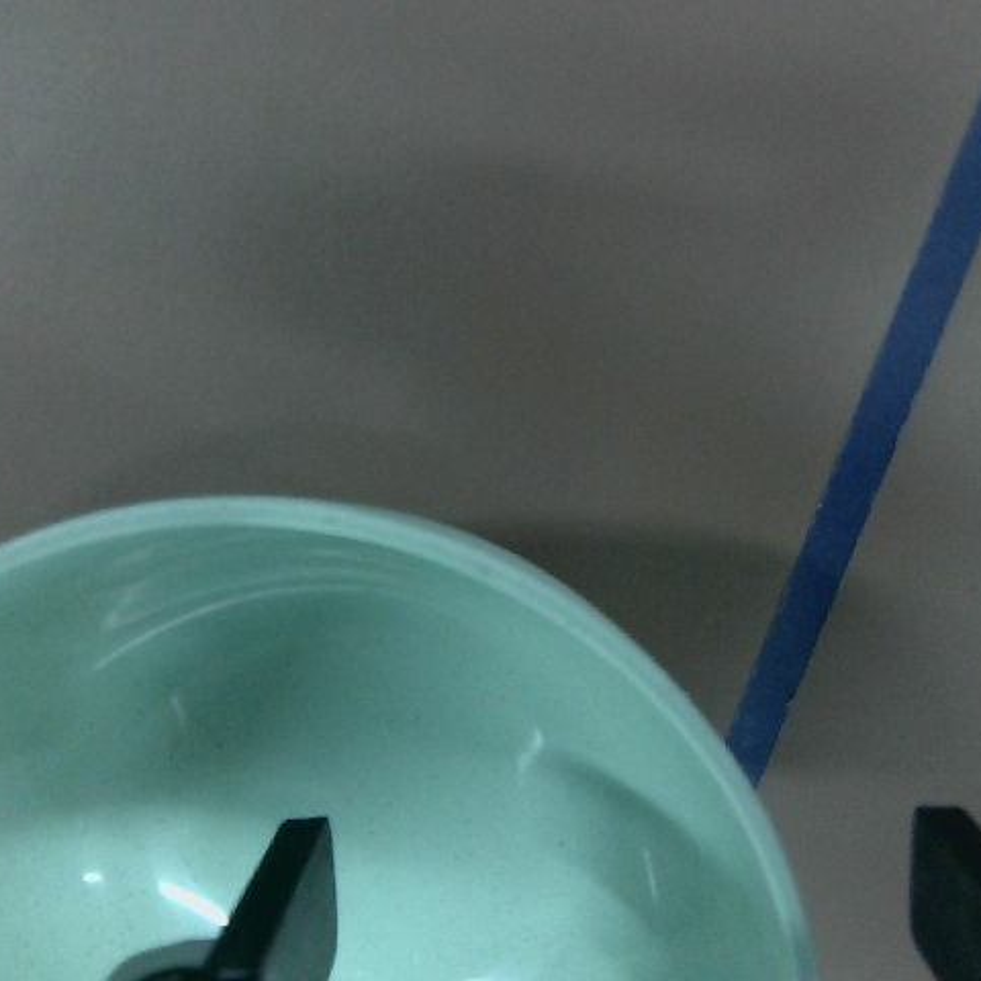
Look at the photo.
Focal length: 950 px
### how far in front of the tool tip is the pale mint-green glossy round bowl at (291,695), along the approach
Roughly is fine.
0.02 metres

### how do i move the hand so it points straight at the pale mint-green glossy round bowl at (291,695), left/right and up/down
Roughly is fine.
Left by 0.06 metres / up by 0.02 metres

